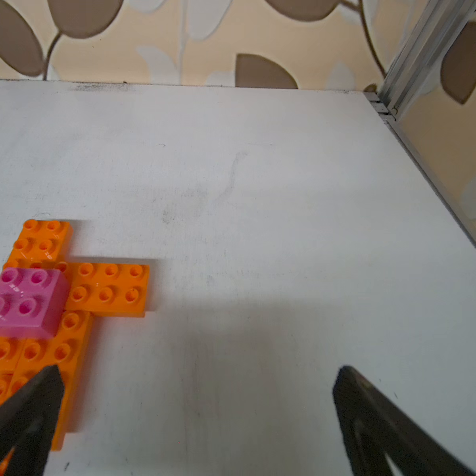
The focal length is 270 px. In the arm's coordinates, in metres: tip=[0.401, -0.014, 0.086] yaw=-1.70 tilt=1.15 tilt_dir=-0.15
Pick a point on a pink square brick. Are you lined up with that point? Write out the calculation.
Pink square brick: pixel (27, 300)
Spot straight below the gripper: (194, 415)
Error right in the image ≈ -0.099 m
Error up in the image ≈ 0.047 m
Image right, in the arm's axes = (cos(yaw), sin(yaw)) = (cos(-1.70), sin(-1.70)) = (-0.129, -0.992)
Image up, in the arm's axes = (-sin(yaw), cos(yaw)) = (0.992, -0.129)
Move = error right × image right + error up × image up = -0.099 × (-0.129, -0.992) + 0.047 × (0.992, -0.129) = (0.059, 0.092) m
Goal = tip + move = (0.401, -0.014) + (0.059, 0.092) = (0.460, 0.078) m
Distance to move = √(0.059² + 0.092²) = 0.109 m
Lined up (within 0.02 m)? 0.109 ≥ 0.02, so no
